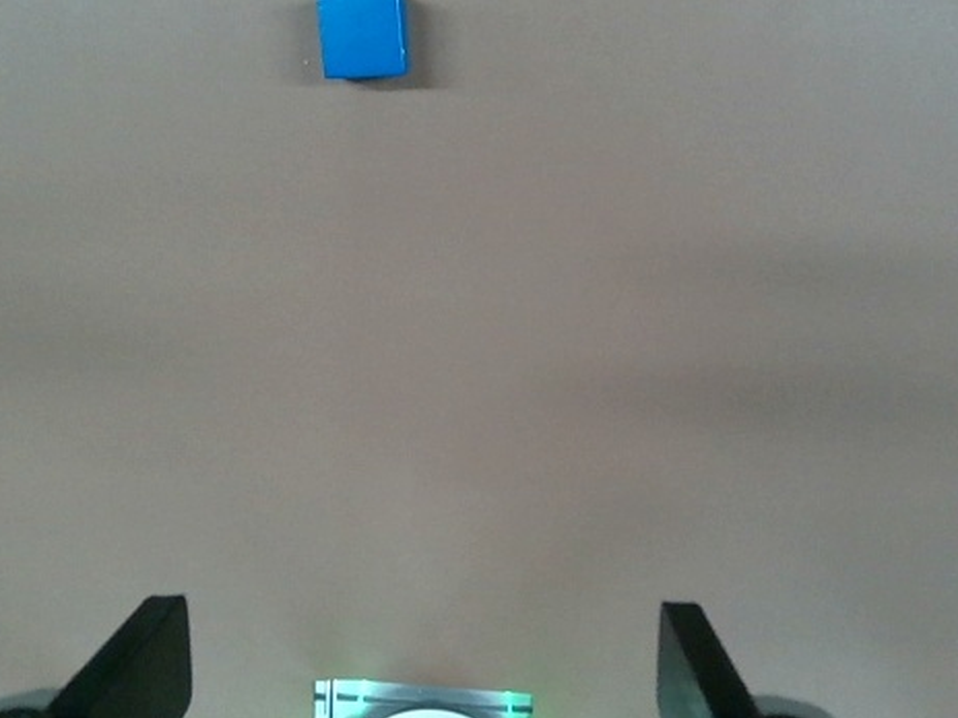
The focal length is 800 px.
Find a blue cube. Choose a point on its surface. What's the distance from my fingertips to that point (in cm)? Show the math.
Where the fingertips would meet: pixel (433, 620), depth ≈ 16.4 cm
Blue cube: pixel (364, 21), depth ≈ 47.5 cm
Forward = object depth - fingertip depth = 47.5 - 16.4 = 31.1 cm
Right of the fingertips ≈ -6.2 cm
Down from the fingertips ≈ -24.3 cm
Straight-line distance = sqrt(forward^2 + right^2 + down^2) = sqrt(31.1^2 + (-6.2)^2 + (-24.3)^2) = 40.0 cm
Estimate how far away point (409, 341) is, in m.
0.597
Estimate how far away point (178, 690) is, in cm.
14.3
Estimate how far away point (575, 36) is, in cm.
52.4
